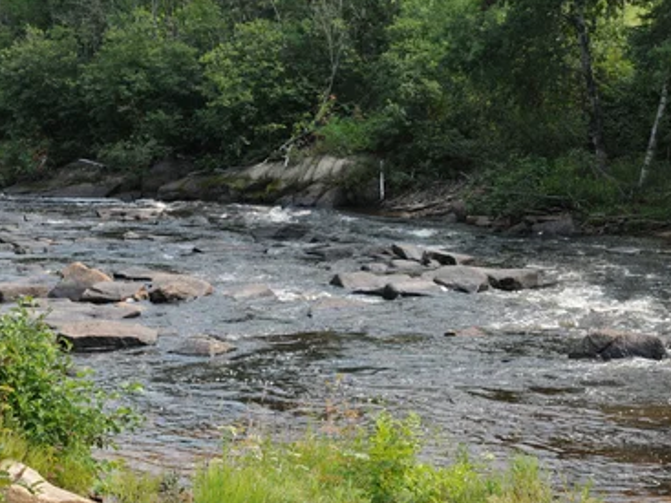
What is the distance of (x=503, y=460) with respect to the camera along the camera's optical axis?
800cm

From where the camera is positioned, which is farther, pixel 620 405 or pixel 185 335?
pixel 185 335

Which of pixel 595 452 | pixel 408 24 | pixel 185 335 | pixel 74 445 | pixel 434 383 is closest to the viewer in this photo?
pixel 74 445

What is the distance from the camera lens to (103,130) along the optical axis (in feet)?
146

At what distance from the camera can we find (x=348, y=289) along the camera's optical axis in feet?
54.3

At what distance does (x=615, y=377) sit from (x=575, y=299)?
5191 millimetres

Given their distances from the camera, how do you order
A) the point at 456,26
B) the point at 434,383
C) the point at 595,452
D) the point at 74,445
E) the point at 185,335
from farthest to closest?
the point at 456,26 > the point at 185,335 > the point at 434,383 > the point at 595,452 > the point at 74,445

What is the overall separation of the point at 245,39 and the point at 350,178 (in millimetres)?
10675

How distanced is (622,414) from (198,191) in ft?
97.0

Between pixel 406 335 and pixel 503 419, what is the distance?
13.3 feet

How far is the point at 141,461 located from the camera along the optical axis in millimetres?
7537

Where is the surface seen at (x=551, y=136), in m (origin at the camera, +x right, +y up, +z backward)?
(7.15, 3.82, -30.97)

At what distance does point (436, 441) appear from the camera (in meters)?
8.28

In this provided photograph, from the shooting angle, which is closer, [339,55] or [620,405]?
[620,405]

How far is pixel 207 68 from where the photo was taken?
41144mm

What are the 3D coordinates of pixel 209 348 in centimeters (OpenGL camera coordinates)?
(-159, -122, -1198)

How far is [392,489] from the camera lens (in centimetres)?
546

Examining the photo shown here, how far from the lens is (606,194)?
26857 mm

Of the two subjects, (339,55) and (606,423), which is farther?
(339,55)

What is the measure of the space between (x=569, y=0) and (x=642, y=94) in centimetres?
450

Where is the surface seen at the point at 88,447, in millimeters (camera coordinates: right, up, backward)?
(-1585, -1253, -6130)

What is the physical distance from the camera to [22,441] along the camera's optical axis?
5587 millimetres

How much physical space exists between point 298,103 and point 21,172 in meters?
13.9
